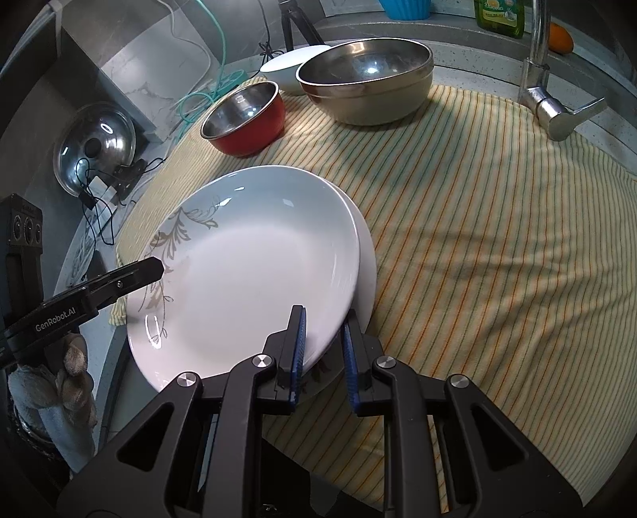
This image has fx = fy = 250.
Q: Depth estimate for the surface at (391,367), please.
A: Depth: 7.4 cm.
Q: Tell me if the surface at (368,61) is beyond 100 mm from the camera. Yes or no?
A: yes
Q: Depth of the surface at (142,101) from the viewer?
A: Somewhere near 43.8 cm.
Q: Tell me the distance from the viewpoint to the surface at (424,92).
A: Estimated at 18.3 cm.
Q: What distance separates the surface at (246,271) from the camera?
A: Maybe 17.1 cm.
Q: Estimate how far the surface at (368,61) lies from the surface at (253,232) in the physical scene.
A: The distance is about 24.6 cm.
